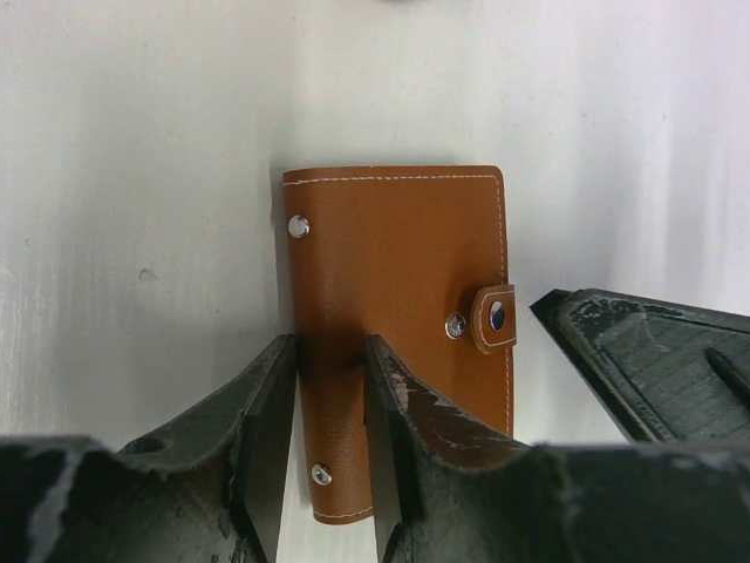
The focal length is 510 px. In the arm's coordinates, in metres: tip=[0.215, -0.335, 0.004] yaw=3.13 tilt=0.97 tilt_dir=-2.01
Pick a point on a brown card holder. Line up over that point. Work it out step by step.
Brown card holder: pixel (397, 228)
Spot straight below the gripper: (324, 346)
Error right in the picture ≈ 0.020 m
Error up in the picture ≈ 0.034 m
Picture right, in the arm's axes = (cos(yaw), sin(yaw)) = (cos(3.13), sin(3.13)) = (-1.000, 0.012)
Picture up, in the arm's axes = (-sin(yaw), cos(yaw)) = (-0.012, -1.000)
Move = error right × picture right + error up × picture up = 0.020 × (-1.000, 0.012) + 0.034 × (-0.012, -1.000) = (-0.020, -0.034) m
Goal = tip + move = (0.215, -0.335) + (-0.020, -0.034) = (0.195, -0.369) m
Length of the move = √((-0.020)² + (-0.034)²) = 0.039 m
Lined up before the move (within 0.02 m)? 0.039 ≥ 0.02, so no
